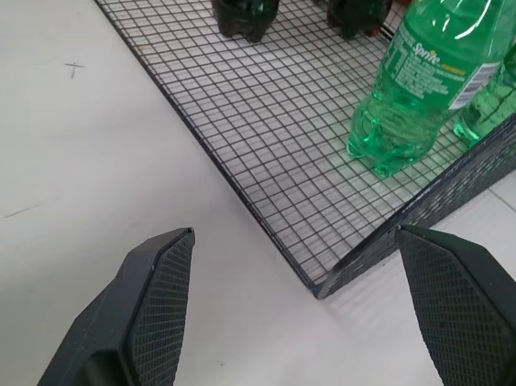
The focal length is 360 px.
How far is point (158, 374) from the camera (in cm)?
7.0
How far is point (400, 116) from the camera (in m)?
0.232
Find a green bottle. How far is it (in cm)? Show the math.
Location: (430, 83)
Endpoints: (385, 54), (469, 98)
Apparent size = sqrt((469 - 385)^2 + (98 - 54)^2) = 95 px
Actual size ≈ 5.7 cm
Depth = focal length * actual size / apparent size = 360 * 5.7 / 95 = 21.6 cm
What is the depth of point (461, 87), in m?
0.204
